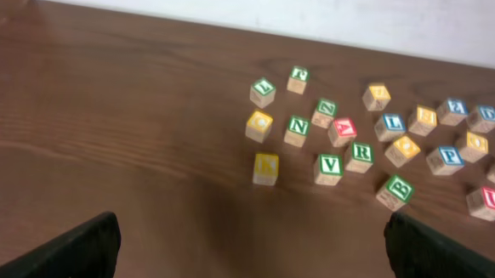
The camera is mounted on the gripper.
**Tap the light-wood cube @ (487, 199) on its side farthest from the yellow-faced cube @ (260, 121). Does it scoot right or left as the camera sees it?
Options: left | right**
left

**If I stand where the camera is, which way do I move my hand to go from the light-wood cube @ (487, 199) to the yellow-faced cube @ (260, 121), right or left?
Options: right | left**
left

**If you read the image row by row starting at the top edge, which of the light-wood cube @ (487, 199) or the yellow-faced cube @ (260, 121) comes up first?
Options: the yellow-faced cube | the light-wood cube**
the yellow-faced cube

